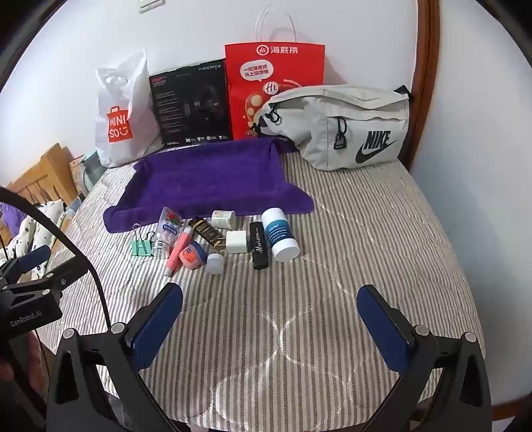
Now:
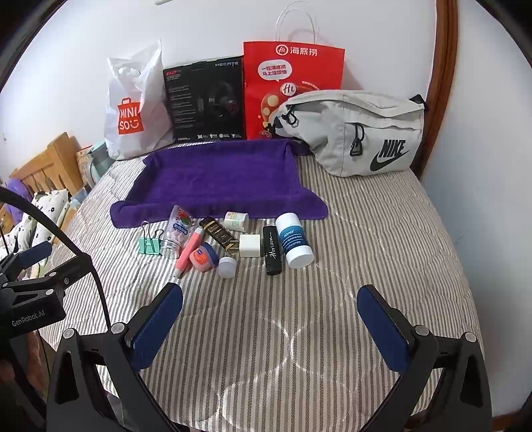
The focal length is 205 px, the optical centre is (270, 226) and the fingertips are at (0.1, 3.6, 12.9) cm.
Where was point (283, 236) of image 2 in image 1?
[268, 230]
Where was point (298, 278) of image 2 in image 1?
[285, 271]
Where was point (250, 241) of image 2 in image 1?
[236, 237]
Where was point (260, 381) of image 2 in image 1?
[251, 374]
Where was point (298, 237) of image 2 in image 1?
[283, 231]
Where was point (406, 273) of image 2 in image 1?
[396, 261]
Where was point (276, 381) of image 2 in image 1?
[267, 374]
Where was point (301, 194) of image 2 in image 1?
[286, 189]
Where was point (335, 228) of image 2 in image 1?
[321, 221]
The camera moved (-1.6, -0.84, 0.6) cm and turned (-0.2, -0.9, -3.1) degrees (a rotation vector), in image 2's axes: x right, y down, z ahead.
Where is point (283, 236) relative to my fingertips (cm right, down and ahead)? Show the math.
Match in image 1: (268, 230)
Lens distortion: small
Corrected for the turn = (268, 230) rotated by (0.2, 0.9, 3.1) degrees = (271, 229)
Parallax in x = 271 - 283 = -12 px
Pixels from centre = 271 - 270 = 1 px
Depth = (focal length × move right - pixels from centre × move ahead) / parallax = (205 × (-1.6) - 1 × 0.6) / (-12) = (-328 - 0.6) / (-12) = -328.6 / (-12) = 27.4 cm
Right of the camera = (x - centre x) × depth / focal length = (283 - 270) × 27.4 / 205 = 1.7 cm
Down from the camera = (y - centre y) × depth / focal length = (236 - 226) × 27.4 / 205 = 1.3 cm
Offset = (right, down, depth) - fingertips = (1.7, 1.3, 27.4) - (0.1, 3.6, 12.9) = (1.6, -2.3, 14.5) cm
Would closing now pinch that exact spot? no
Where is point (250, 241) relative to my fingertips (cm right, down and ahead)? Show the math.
Match in image 1: (236, 237)
Lens distortion: small
Corrected for the turn = (236, 237) rotated by (0.2, 0.9, 3.1) degrees = (239, 234)
Parallax in x = 239 - 250 = -11 px
Pixels from centre = 239 - 270 = -31 px
Depth = (focal length × move right - pixels from centre × move ahead) / parallax = (205 × (-1.6) - (-31) × 0.6) / (-11) = (-328 - (-18.6)) / (-11) = -309.4 / (-11) = 28.1 cm
Right of the camera = (x - centre x) × depth / focal length = (250 - 270) × 28.1 / 205 = -2.7 cm
Down from the camera = (y - centre y) × depth / focal length = (241 - 226) × 28.1 / 205 = 2.1 cm
Offset = (right, down, depth) - fingertips = (-2.7, 2.1, 28.1) - (0.1, 3.6, 12.9) = (-2.8, -1.5, 15.2) cm
Would closing now pinch that exact spot? no
